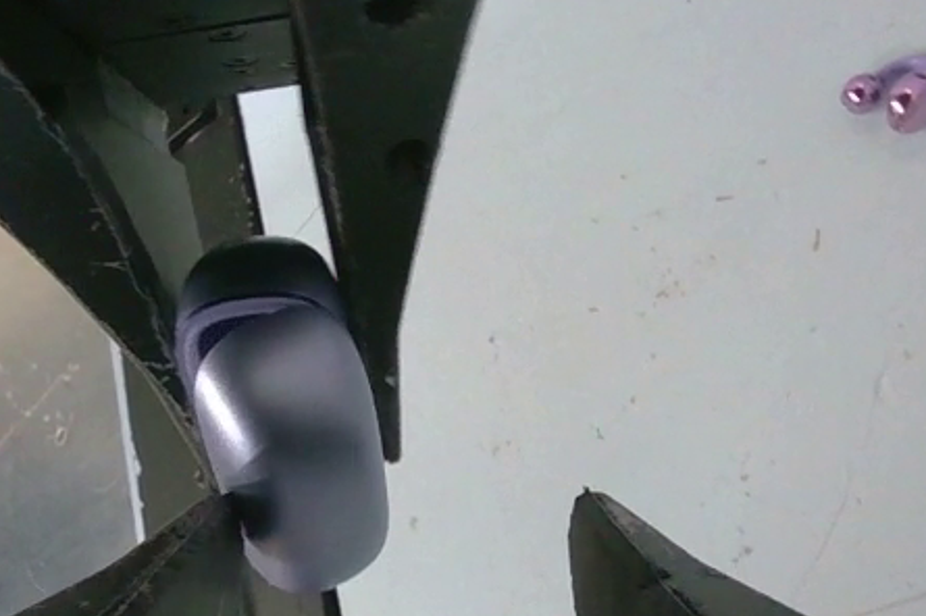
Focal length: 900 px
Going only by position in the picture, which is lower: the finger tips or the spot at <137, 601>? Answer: the spot at <137, 601>
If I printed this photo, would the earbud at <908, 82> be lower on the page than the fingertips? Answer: no
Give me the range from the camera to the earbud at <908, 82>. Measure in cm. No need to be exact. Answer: 28
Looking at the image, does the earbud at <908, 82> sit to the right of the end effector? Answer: yes
